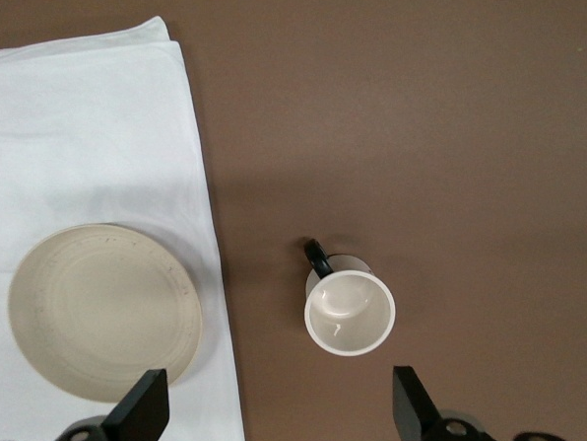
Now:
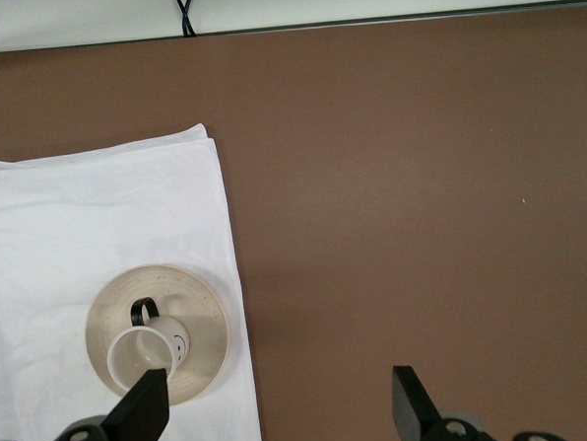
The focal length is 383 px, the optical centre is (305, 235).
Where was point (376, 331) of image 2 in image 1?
hidden
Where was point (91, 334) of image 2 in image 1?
[17, 311]
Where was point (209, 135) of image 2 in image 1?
[172, 37]
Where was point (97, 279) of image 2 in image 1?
[22, 239]
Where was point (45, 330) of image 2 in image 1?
out of view
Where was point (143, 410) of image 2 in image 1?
on the gripper
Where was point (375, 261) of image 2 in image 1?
[399, 228]
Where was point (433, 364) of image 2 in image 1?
[459, 356]
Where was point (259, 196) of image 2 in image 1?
[245, 132]
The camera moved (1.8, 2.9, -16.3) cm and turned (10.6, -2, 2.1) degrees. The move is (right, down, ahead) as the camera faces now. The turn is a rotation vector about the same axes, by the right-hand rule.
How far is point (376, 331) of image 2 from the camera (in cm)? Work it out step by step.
Match in image 1: hidden, so can't triangulate
Estimated depth: about 61.8 cm
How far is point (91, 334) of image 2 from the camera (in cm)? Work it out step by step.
Match in image 1: (17, 311)
Lens distortion: small
Corrected for the turn = (17, 311) rotated by (-10.6, 2, -2.1) degrees = (26, 396)
Shift in x = 26 - 91 = -65 px
Pixels from centre = 26 - 305 = -279 px
Depth = (focal length * move right - pixels from centre * move ahead) / shift = (383 * 1.8 - (-279) * (-16.3)) / (-65) = (689.4 - 4547.7) / (-65) = -3858.3 / (-65) = 59.4 cm
